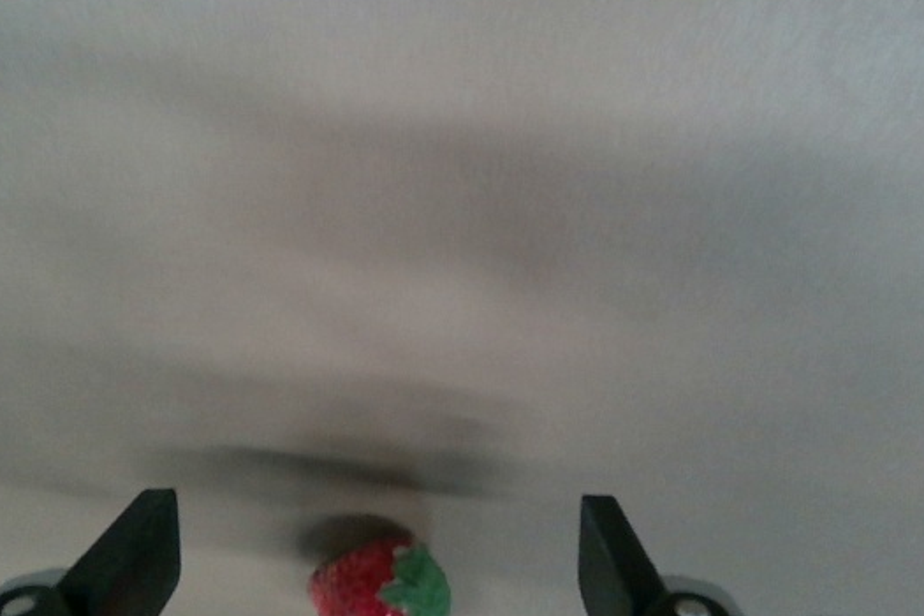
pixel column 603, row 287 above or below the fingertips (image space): above
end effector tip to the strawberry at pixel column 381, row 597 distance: 2.0 centimetres
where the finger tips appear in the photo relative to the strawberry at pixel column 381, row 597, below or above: above
